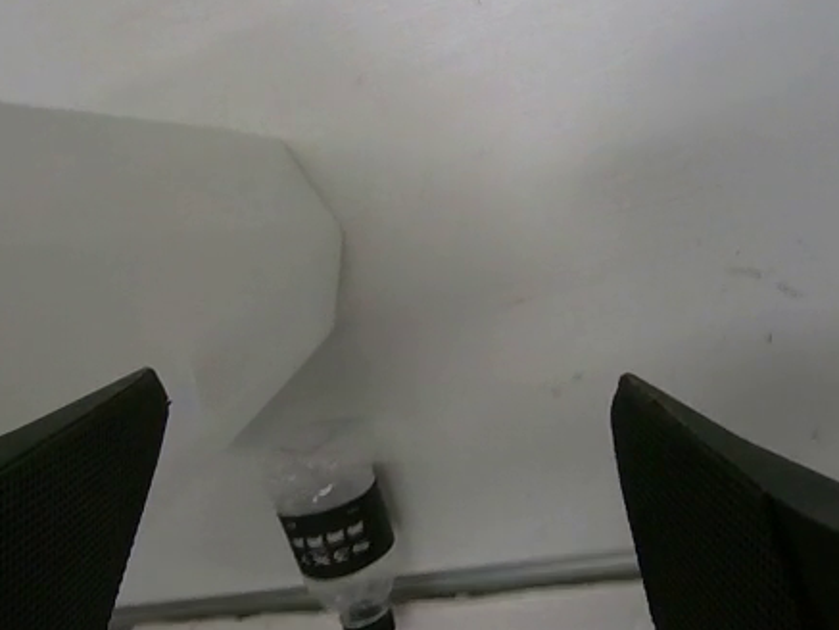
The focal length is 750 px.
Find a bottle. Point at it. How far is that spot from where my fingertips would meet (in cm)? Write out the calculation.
Where the fingertips would meet: pixel (387, 387), depth ~ 14.9 cm
Bottle: pixel (323, 483), depth ~ 43.0 cm
Ahead = object depth - fingertip depth = 43.0 - 14.9 = 28.1 cm
Right of the fingertips ~ -4.8 cm
Down from the fingertips ~ 8.6 cm
Straight-line distance = sqrt(ahead**2 + right**2 + down**2) = sqrt(28.1**2 + (-4.8)**2 + 8.6**2) = 29.8 cm
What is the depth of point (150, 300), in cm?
25.3
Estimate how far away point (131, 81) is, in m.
0.452
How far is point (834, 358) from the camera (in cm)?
36.8
